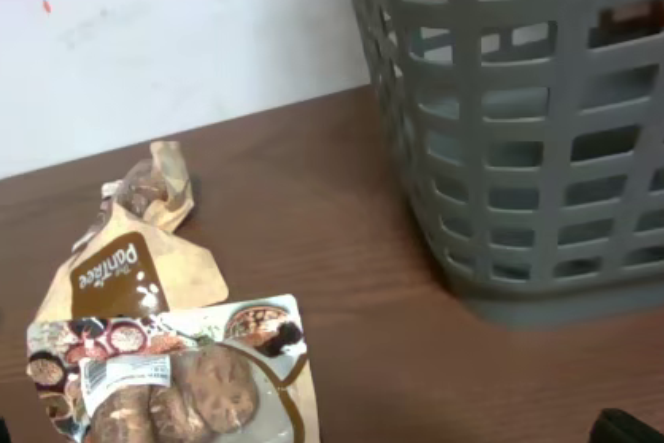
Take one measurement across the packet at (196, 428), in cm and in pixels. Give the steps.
Real size ≈ 12.7 cm
Edge pixels: (69, 438), (316, 420)
Apparent size = √((316 - 69)² + (438 - 420)²) = 248 px
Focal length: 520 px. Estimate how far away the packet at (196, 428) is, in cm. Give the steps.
Depth = focal length · real size / apparent size = 520 · 12.7 / 248 = 26.6 cm
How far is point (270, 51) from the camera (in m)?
0.573
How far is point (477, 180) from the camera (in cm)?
21.8
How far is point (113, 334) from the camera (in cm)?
29.2
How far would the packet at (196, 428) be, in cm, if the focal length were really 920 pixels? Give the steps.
Depth = focal length · real size / apparent size = 920 · 12.7 / 248 = 47.1 cm
